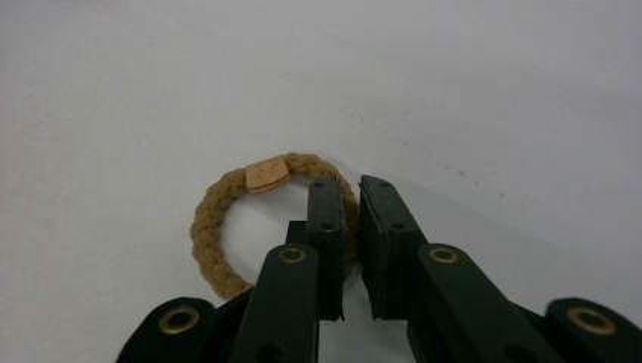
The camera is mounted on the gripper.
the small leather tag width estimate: 1 centimetre
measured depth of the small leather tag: 11 centimetres
